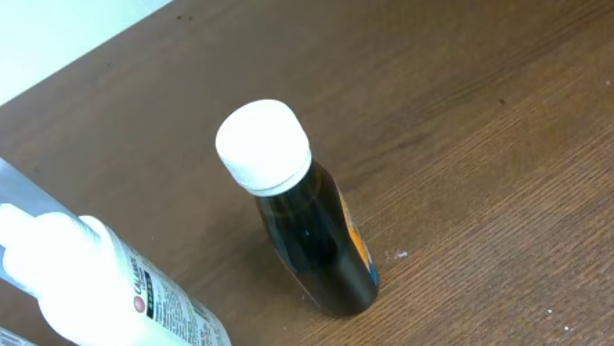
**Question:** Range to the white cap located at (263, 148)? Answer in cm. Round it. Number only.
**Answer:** 15

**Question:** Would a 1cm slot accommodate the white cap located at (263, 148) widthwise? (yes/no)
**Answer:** no

